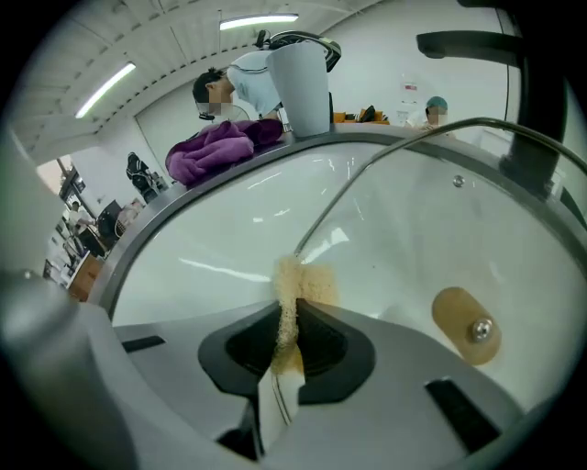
Is pixel (194, 128) less than 5 meters from the camera? Answer in JSON.
Answer:
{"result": true}
What's the distance between pixel (187, 126) and pixel (318, 116), in metres? Answer in JSON.
Answer:
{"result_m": 4.258}
Tell me which of pixel (187, 126) and pixel (189, 155) sits nearer to the lens. Answer in JSON.
Answer:
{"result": "pixel (189, 155)"}
Depth estimate for pixel (340, 139), please. Give it in metres. Answer in JSON.
Answer:
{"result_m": 0.164}
